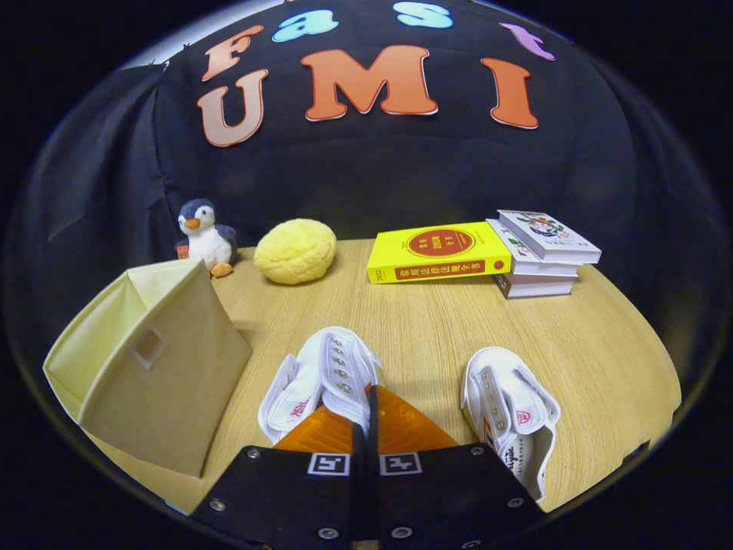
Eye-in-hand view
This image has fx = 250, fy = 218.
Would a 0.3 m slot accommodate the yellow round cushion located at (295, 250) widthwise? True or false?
True.
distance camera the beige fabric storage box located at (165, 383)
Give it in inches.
Its depth is about 6.4 in.
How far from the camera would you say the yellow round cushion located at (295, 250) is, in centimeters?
Somewhere near 45.4 cm.
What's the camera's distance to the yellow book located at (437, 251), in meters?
Depth: 0.465 m.
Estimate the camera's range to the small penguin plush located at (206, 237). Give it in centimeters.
Approximately 52.0 cm.
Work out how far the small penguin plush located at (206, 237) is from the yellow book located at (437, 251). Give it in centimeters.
My estimate is 53.5 cm.
